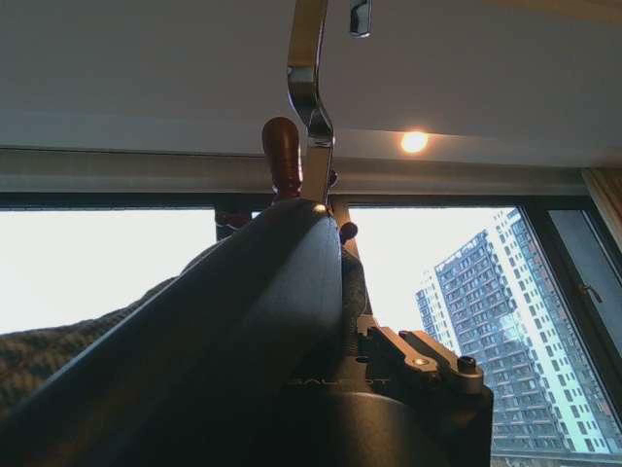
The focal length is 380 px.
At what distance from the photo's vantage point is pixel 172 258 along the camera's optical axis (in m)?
1.383

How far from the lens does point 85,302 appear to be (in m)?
1.249

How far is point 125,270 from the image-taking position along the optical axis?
132.2 cm

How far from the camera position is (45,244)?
1.282 metres

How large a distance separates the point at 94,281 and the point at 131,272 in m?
0.117

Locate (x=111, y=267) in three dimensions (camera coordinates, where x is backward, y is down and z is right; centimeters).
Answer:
(-131.3, 9.8, -66.9)

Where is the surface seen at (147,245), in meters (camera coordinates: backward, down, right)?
(-1.376, 0.026, -0.569)

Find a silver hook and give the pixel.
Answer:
[309, 97]

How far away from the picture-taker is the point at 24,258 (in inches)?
49.17

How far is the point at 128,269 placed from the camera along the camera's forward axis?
1.328m

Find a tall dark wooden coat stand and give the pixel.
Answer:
[283, 157]

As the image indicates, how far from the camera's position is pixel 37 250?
1269 mm

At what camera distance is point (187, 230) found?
1441 mm
